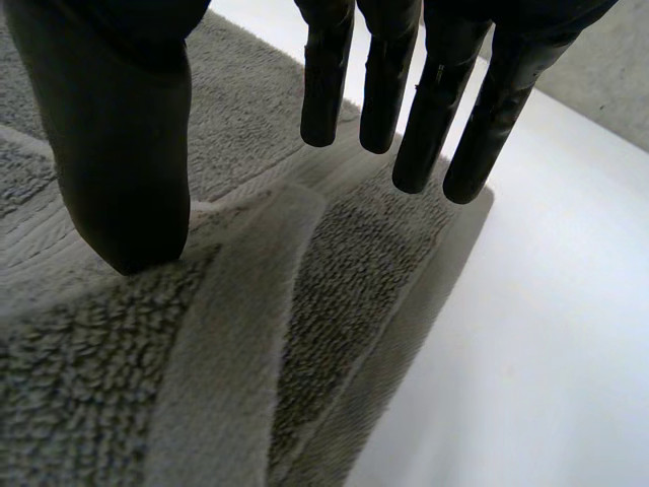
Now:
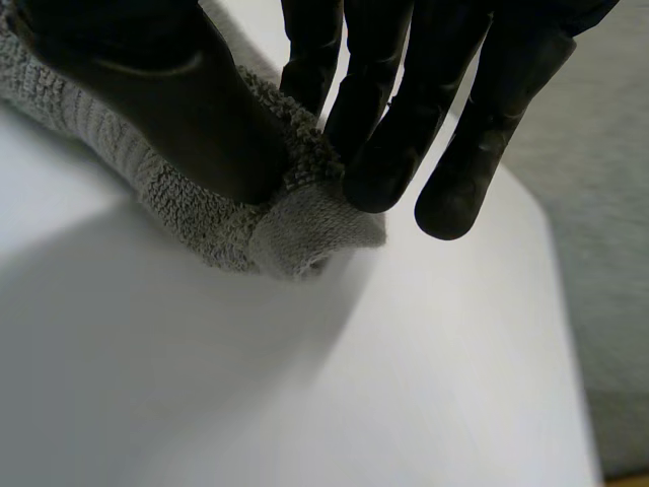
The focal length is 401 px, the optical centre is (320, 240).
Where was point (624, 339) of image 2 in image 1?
out of view
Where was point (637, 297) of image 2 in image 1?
out of view
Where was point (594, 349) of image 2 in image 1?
out of view
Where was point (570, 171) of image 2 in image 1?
out of view
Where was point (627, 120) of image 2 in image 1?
out of view
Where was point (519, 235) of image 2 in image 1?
out of view
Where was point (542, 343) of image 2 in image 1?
out of view
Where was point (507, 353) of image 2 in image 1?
out of view
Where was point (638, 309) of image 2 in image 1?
out of view
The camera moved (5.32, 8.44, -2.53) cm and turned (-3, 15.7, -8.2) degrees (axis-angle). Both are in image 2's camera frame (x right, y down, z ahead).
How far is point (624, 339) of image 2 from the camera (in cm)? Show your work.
Match in image 1: out of view, so can't triangulate
Depth ≈ 66.1 cm
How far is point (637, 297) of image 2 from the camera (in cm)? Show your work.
Match in image 1: out of view, so can't triangulate
Depth ≈ 62.3 cm
